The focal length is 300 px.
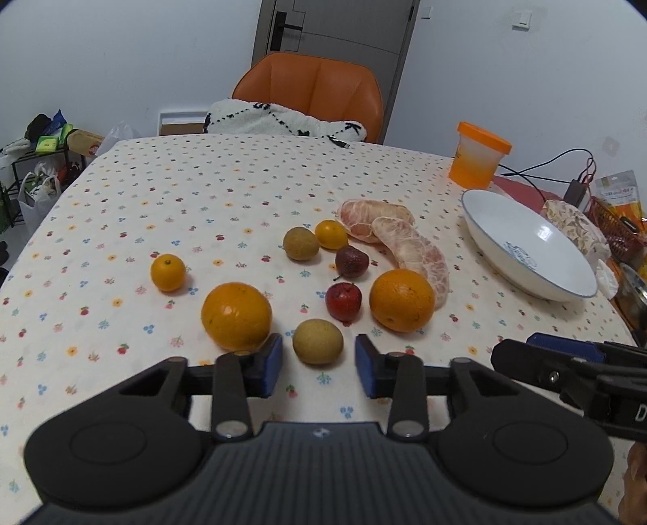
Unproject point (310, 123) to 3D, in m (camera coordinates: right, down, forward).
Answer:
(-0.029, -0.423, 0.799)

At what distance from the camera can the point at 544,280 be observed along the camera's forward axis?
0.696 ft

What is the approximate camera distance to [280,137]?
1.552 feet

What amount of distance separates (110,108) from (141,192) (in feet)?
5.029

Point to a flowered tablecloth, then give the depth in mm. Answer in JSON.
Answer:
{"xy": [162, 194], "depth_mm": 275}

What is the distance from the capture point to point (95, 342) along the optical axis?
0.459 ft

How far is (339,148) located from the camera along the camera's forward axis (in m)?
0.481

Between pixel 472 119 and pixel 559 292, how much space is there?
3.885ft

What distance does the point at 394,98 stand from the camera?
160.3 centimetres

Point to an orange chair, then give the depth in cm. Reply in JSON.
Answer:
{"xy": [311, 91], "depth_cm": 84.6}

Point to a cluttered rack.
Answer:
[32,162]

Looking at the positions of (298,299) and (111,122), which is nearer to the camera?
(298,299)

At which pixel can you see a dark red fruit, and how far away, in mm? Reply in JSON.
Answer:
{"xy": [352, 263], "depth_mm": 217}

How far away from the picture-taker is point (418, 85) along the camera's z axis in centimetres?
137.1

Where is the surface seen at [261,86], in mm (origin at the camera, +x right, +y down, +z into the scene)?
(-182, -567, 795)

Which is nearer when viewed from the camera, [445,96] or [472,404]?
[472,404]

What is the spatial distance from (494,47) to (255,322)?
1.406 meters

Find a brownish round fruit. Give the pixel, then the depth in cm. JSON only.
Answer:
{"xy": [318, 341], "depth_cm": 15.5}

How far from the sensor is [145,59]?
3.517 feet

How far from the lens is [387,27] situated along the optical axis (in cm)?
127.8

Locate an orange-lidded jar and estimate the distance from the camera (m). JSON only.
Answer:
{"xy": [477, 160], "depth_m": 0.427}

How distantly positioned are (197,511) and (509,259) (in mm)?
280
